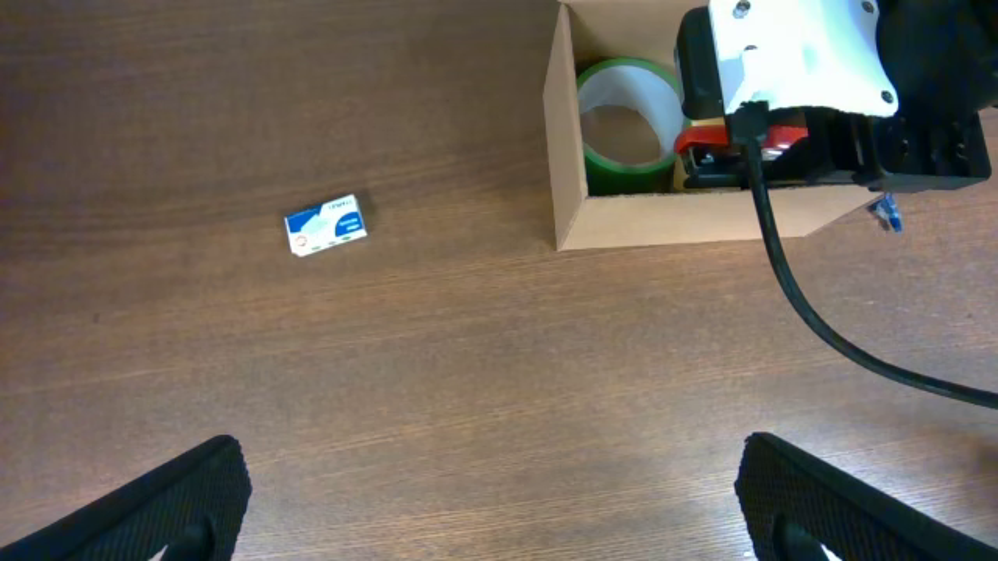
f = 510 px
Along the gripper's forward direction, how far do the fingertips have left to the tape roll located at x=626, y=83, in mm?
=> 329
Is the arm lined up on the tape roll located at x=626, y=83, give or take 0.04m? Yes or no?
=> No
